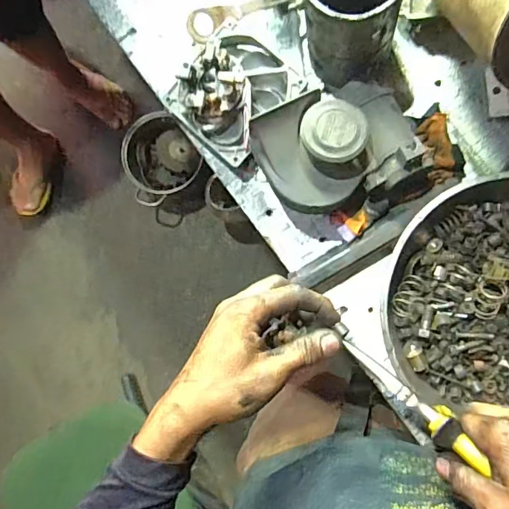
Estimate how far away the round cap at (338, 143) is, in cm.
41.4
